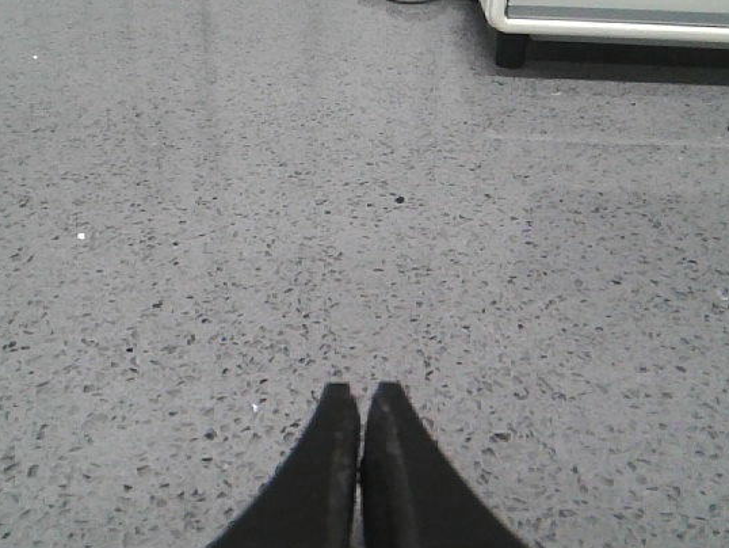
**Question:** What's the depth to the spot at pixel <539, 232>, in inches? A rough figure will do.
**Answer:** 10 in.

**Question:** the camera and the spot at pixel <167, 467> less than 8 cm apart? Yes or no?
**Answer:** No.

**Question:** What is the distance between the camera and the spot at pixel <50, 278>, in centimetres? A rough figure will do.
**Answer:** 22 cm.

